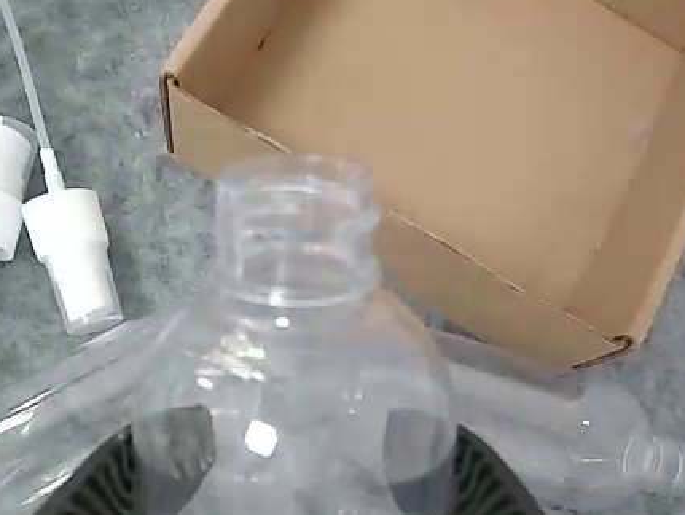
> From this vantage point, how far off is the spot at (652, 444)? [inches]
Approximately 10.5 inches
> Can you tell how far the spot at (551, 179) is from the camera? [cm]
Approximately 32.8 centimeters
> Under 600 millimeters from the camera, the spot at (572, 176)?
Yes
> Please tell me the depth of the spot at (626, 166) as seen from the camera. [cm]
Approximately 33.6 centimeters
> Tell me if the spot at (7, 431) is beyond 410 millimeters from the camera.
No
